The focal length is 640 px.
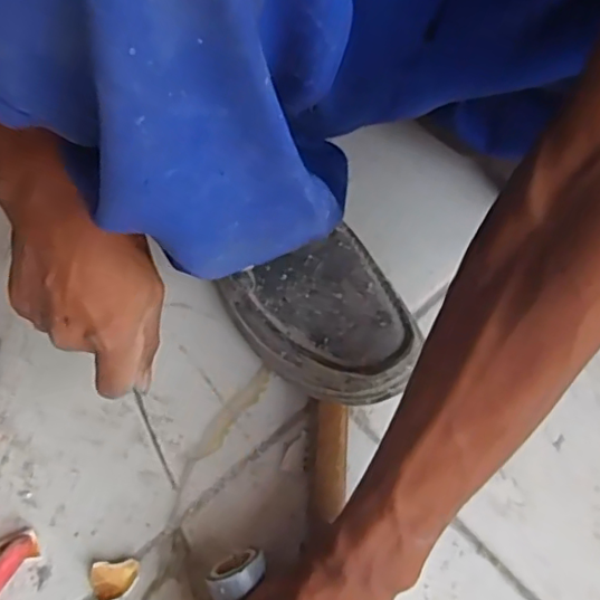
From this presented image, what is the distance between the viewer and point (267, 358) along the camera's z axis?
0.443 metres

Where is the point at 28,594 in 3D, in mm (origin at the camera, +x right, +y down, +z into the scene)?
(-168, 183, 393)

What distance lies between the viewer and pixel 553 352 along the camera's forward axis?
25.9cm

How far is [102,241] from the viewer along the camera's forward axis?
316 mm

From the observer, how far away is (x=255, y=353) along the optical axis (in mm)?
461

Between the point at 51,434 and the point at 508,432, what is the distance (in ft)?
1.008

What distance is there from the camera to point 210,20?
135 millimetres

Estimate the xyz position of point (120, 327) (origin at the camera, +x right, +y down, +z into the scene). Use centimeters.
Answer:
(-9.1, 1.5, 32.6)

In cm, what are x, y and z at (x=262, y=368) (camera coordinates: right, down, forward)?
(-2.7, 4.9, 45.7)

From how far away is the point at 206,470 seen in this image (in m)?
0.426

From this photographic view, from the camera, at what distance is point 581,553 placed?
0.391 meters

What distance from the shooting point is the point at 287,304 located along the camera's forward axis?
0.423 m

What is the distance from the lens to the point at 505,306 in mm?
270
